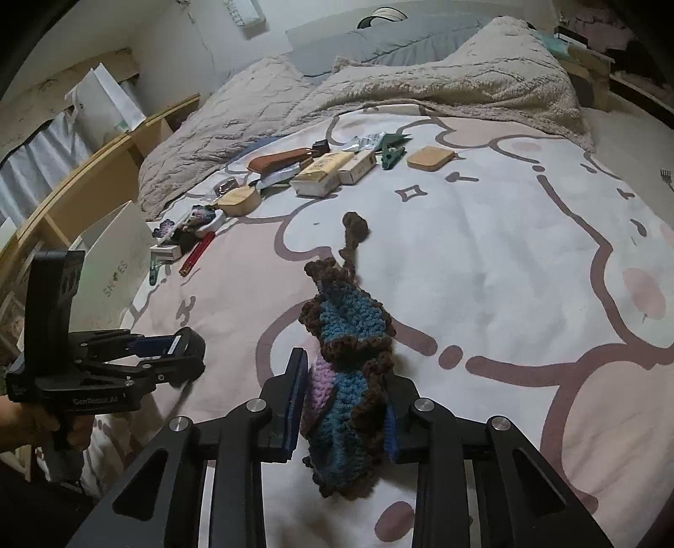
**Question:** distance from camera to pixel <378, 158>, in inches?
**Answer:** About 12.3 inches.

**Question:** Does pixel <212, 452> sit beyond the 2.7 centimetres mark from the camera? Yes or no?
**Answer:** Yes.

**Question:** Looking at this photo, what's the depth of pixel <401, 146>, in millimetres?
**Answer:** About 316 millimetres.

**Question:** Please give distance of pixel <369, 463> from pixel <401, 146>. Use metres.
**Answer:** About 0.361 metres.

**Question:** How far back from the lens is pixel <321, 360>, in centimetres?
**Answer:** About 11.1 centimetres.

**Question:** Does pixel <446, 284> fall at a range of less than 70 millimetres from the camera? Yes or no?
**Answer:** No.

